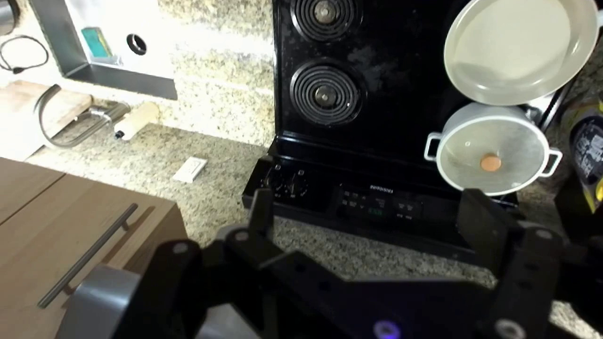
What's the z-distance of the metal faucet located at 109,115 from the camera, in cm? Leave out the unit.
123.7
